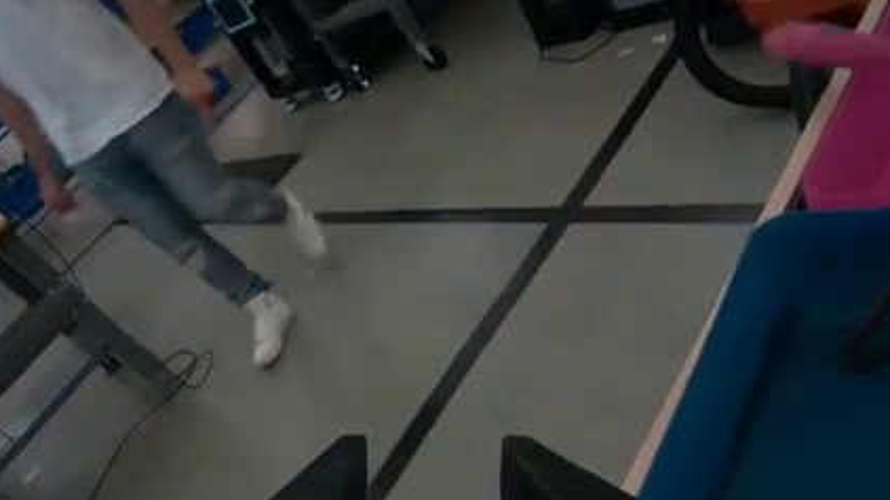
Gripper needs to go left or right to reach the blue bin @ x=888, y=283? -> right
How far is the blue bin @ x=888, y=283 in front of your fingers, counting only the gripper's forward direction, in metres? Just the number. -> 0.216
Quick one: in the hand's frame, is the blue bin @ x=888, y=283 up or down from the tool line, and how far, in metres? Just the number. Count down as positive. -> 0.023
